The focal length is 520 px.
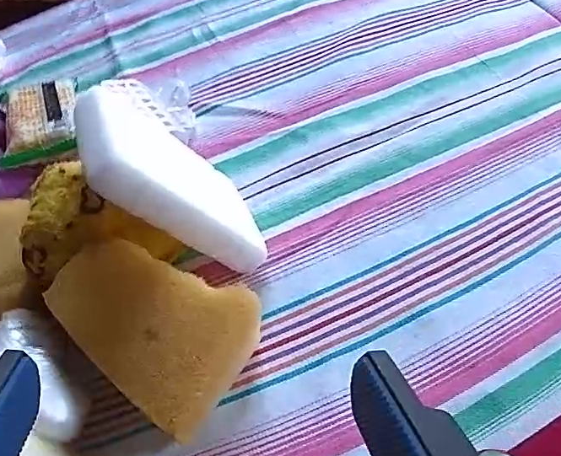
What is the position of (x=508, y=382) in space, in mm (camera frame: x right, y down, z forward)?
(98, 64, 199)

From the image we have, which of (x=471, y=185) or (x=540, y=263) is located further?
(x=471, y=185)

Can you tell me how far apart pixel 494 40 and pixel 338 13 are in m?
0.121

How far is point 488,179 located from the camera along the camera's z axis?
0.866 ft

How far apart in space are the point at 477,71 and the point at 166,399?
11.02 inches

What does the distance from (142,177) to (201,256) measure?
76 mm

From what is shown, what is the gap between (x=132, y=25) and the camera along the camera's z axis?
40.0cm

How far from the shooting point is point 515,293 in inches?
8.76

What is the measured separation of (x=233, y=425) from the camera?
20.3 cm

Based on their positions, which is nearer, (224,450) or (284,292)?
(224,450)

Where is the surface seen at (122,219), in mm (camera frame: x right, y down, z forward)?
(-65, -3, 208)

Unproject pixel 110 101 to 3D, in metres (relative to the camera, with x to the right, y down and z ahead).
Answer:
(-0.068, -0.052, 0.198)

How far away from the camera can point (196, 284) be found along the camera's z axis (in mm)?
187

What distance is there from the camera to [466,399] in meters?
0.197

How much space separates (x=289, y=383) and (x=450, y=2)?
1.041 feet

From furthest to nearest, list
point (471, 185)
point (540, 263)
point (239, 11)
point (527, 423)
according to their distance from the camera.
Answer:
1. point (239, 11)
2. point (471, 185)
3. point (540, 263)
4. point (527, 423)

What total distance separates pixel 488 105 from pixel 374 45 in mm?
95

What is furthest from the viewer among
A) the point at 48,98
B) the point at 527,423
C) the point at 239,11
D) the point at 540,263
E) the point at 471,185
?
the point at 239,11

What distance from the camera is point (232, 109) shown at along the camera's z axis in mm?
323

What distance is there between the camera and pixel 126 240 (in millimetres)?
203

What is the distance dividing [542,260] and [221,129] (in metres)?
0.200

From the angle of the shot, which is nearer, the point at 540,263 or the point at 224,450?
the point at 224,450

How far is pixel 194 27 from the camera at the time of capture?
386 mm
